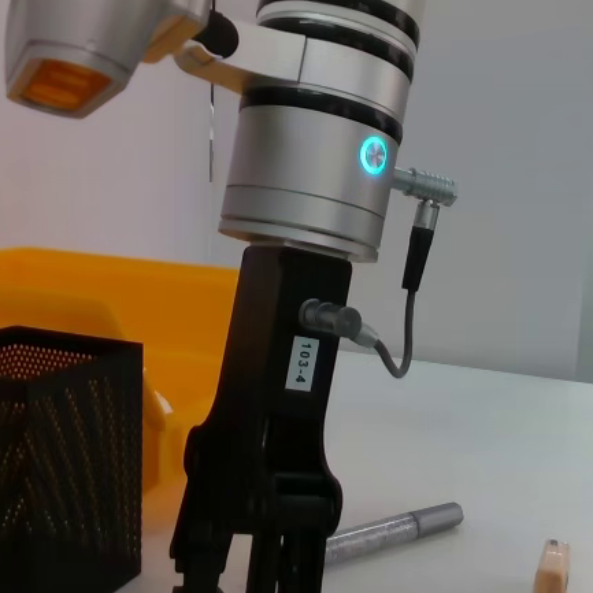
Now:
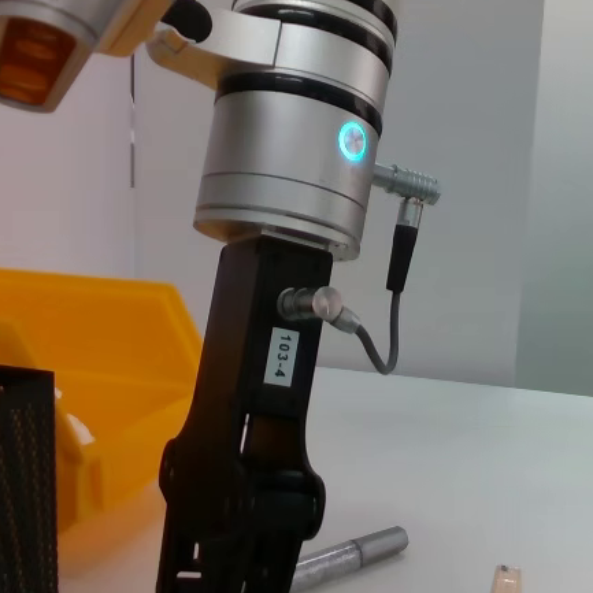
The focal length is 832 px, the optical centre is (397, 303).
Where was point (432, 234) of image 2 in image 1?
[495, 229]
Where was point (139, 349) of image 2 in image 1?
[215, 331]
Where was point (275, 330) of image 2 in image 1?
moved
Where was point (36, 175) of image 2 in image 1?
[123, 169]
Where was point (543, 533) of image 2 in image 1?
out of view
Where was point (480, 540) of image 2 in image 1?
[532, 519]
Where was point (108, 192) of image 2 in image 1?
[188, 186]
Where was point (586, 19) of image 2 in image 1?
out of view
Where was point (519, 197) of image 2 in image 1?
[583, 193]
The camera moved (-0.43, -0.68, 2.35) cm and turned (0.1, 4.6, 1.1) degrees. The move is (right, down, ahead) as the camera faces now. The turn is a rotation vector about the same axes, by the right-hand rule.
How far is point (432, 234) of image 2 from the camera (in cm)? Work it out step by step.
Match in image 1: (495, 229)
Lens distortion: small
With the camera's turn undone = (495, 229) rotated by (-0.1, -4.6, -1.1) degrees = (426, 230)
Disparity in x = 426 - 432 = -6 px, too small to triangulate
Depth by eye: about 81.3 cm
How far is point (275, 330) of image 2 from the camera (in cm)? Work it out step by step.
Match in image 1: it moved, so can't triangulate
Depth by eye: about 28.8 cm
